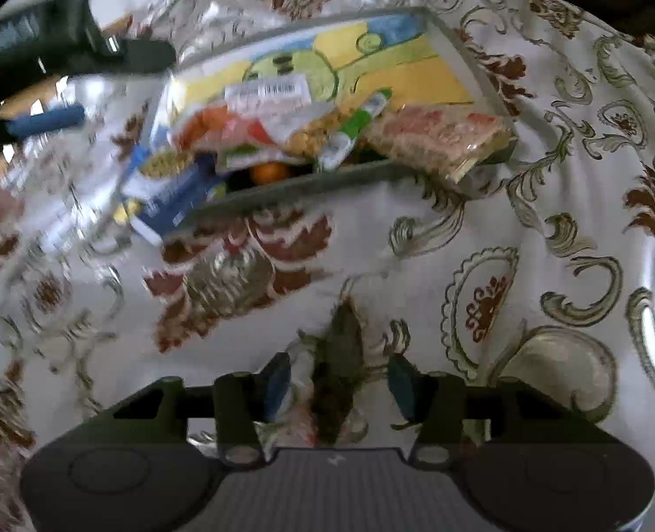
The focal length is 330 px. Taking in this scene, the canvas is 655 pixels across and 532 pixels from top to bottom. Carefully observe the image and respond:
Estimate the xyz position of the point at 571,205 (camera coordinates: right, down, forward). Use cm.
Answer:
(18.3, -4.8, 19.1)

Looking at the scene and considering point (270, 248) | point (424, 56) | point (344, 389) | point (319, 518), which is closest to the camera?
point (319, 518)

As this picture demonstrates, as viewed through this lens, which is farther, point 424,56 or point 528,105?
point 424,56

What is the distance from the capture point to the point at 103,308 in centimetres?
24.7

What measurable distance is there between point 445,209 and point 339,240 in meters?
0.081

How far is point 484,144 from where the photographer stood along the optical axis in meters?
0.189

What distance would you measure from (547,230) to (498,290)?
65mm

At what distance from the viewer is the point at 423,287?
193 mm

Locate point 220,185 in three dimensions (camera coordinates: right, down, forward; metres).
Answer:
(-0.092, -0.070, 0.264)

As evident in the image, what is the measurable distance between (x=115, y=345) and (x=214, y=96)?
31.1 cm

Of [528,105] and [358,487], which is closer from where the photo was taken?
[358,487]

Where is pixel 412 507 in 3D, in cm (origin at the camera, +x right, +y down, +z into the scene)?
(1.3, 3.8, 3.9)

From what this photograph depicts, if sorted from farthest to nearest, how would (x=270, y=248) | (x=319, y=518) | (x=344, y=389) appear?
1. (x=270, y=248)
2. (x=344, y=389)
3. (x=319, y=518)

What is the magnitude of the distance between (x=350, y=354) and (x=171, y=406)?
12.7 cm

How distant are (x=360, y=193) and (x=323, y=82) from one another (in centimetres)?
16.7

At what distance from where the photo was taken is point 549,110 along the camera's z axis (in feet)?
0.842

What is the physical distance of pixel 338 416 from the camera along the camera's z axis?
0.549 feet

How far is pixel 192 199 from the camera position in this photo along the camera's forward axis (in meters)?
0.249

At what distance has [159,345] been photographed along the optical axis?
0.199 m

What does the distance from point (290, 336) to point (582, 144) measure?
289 millimetres

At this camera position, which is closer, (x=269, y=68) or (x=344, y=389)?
(x=344, y=389)

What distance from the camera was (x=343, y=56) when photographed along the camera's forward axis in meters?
0.333

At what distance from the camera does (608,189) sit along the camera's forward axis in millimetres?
180
